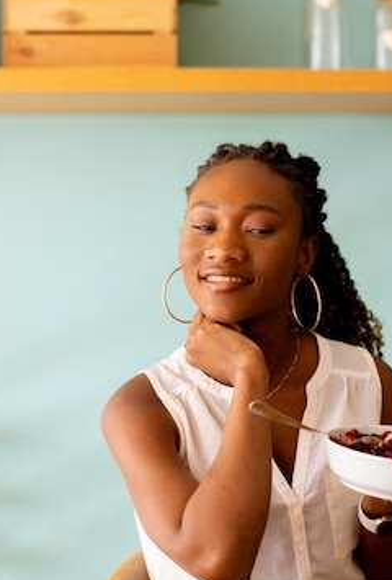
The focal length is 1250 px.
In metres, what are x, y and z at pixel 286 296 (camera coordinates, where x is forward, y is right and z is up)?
(1.75, 0.13, -0.01)

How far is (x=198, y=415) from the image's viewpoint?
162cm

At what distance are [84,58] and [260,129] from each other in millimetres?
461

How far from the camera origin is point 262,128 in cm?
279

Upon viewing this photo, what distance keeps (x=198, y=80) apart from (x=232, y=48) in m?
0.37

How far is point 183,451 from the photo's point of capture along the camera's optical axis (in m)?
1.60

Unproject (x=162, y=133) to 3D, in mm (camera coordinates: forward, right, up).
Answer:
(2771, -74, 347)

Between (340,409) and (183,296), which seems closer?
(340,409)

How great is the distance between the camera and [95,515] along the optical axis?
2.79 m

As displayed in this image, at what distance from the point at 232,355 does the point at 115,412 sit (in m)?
0.17

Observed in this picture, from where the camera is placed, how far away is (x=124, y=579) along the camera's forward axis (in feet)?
5.28

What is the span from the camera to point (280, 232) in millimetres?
1689

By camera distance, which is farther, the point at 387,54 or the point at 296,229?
the point at 387,54

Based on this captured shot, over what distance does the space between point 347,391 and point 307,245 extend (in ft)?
0.72

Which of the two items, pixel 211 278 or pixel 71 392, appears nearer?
pixel 211 278

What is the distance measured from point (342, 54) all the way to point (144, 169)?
19.5 inches

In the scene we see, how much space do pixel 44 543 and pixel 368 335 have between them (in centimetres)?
114

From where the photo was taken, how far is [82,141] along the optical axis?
2768 millimetres

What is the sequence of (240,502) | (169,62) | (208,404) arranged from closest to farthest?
(240,502)
(208,404)
(169,62)

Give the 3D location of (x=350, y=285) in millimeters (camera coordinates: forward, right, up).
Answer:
(1944, 240, 8)

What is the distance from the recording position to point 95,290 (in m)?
2.78

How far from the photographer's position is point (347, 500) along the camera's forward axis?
160cm

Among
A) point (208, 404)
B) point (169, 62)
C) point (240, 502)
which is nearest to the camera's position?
point (240, 502)
